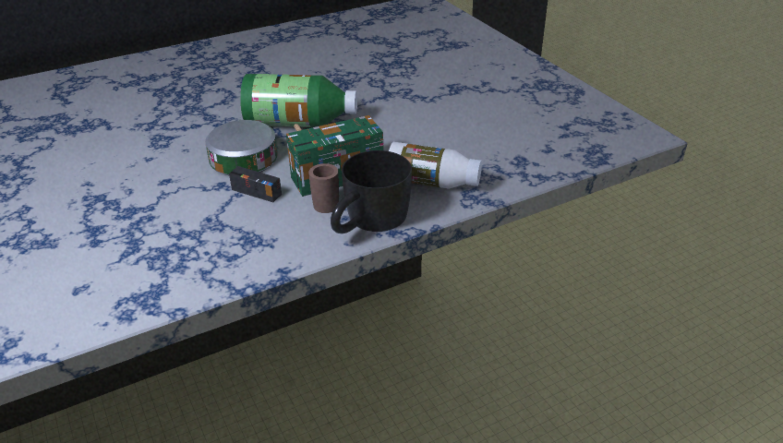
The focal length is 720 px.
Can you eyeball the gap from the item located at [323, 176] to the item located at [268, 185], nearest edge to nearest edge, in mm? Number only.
42
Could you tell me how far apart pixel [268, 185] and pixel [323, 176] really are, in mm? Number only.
63
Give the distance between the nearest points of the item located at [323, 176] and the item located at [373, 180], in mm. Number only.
8
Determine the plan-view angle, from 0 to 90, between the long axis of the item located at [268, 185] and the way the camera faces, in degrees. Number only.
63
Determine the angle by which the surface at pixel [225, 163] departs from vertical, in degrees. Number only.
0
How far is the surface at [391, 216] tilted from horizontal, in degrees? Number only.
83
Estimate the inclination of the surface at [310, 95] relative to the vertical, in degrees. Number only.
40
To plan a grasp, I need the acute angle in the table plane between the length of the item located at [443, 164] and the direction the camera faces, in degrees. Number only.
74
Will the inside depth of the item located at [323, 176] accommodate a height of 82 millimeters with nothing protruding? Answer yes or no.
No
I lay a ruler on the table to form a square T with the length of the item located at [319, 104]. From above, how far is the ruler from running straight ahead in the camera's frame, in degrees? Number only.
4
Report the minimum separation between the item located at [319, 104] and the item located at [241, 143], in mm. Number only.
19
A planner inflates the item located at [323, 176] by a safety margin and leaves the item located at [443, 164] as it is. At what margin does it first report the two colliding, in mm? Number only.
61
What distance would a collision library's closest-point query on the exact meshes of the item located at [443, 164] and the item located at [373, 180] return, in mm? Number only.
17
